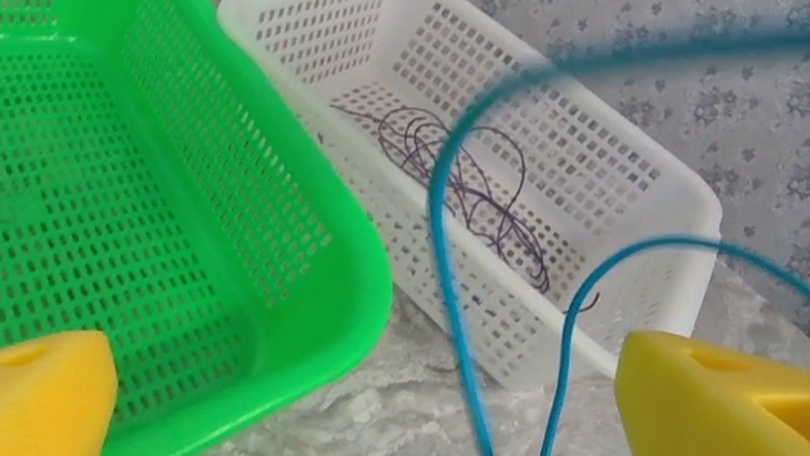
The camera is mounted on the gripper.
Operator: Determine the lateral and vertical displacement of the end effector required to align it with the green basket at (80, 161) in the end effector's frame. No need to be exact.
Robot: left by 18 centimetres / down by 11 centimetres
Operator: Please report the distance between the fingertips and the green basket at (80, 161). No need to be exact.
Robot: 34 centimetres
